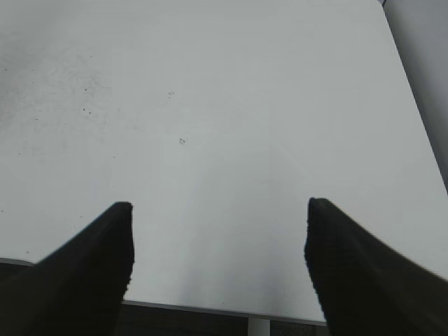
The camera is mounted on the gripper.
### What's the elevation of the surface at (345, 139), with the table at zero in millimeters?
Relative to the table, the height of the surface at (345, 139) is 0 millimetres.

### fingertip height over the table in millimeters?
The fingertips are 212 millimetres off the table.

